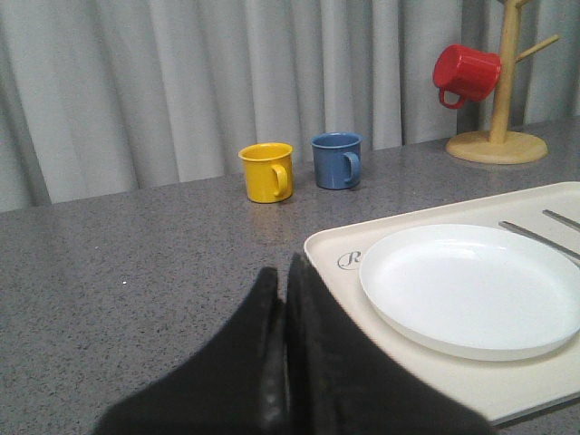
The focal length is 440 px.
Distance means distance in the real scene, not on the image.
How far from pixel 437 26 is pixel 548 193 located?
1.166 feet

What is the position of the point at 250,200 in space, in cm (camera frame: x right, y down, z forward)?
(-5.9, 0.5, 64.5)

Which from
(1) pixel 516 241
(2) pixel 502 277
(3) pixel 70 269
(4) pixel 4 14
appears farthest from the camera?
(4) pixel 4 14

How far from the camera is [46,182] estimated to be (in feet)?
2.274

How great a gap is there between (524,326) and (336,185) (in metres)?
0.345

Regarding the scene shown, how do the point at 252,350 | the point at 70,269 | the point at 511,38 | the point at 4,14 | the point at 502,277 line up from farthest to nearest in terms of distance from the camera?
the point at 511,38, the point at 4,14, the point at 70,269, the point at 502,277, the point at 252,350

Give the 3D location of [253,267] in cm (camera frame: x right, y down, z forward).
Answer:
(-4.0, 7.5, 47.4)

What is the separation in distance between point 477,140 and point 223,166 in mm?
438

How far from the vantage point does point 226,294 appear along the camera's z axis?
43.2 centimetres

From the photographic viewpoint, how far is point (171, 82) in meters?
0.678

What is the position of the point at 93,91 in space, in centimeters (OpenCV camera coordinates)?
(-29.1, -15.6, 66.1)

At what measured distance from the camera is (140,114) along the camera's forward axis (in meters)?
0.708

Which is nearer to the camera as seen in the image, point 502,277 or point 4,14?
point 502,277

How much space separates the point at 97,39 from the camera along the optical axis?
2.112 feet

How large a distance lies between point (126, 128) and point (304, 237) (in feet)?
1.205

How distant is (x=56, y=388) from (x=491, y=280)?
372 mm

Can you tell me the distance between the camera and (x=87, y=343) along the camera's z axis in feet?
1.259

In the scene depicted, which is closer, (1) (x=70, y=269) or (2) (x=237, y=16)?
(1) (x=70, y=269)

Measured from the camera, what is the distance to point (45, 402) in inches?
12.88

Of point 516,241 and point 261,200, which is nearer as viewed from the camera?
point 516,241

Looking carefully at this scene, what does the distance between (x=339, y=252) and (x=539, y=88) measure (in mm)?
606

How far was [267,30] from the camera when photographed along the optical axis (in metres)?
0.691

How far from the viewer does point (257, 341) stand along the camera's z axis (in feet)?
0.263
